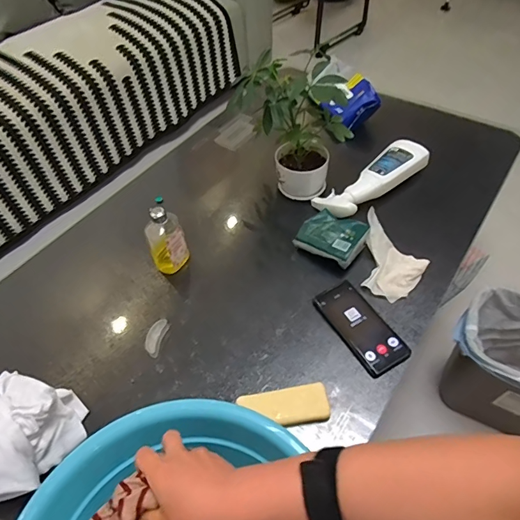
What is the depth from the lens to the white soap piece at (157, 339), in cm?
68.2
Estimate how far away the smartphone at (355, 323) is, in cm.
68.5
